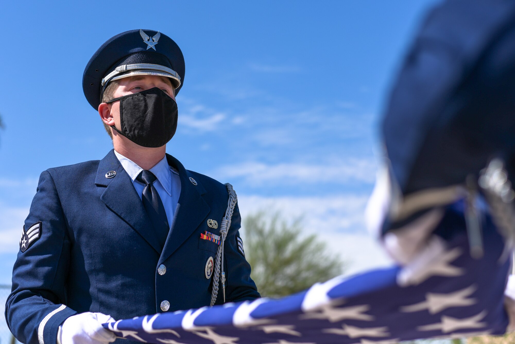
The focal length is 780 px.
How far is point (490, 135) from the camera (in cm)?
103.6
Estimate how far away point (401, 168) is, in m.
1.049
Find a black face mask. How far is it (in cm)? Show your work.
Pixel: (147, 117)
Endpoints: (106, 102), (176, 126)
Size in the image = sqrt((176 - 106)^2 + (126 - 102)^2) = 74 px
Actual size: about 17.7 cm
Depth = focal length * actual size / size in the image = 780 * 17.7 / 74 = 186.6 cm
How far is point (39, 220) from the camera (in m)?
1.731
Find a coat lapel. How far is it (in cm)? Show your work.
Pixel: (185, 210)
Endpoints: (163, 261), (190, 174)
Size in the image = sqrt((190 - 163)^2 + (261 - 174)^2) = 91 px
Actual size: about 21.1 cm
Depth = focal length * actual size / size in the image = 780 * 21.1 / 91 = 180.9 cm
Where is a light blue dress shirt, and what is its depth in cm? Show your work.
Pixel: (160, 185)
Endpoints: (114, 150), (178, 201)
Size in the image = sqrt((178 - 114)^2 + (201 - 150)^2) = 82 px
Actual size: about 19.5 cm
Depth = focal length * actual size / size in the image = 780 * 19.5 / 82 = 185.5 cm
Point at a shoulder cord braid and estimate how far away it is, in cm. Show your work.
Pixel: (221, 248)
Endpoints: (211, 305), (231, 185)
Size in the image = sqrt((231 - 211)^2 + (305 - 185)^2) = 122 px
Actual size: about 29.4 cm
Depth = focal length * actual size / size in the image = 780 * 29.4 / 122 = 188.0 cm
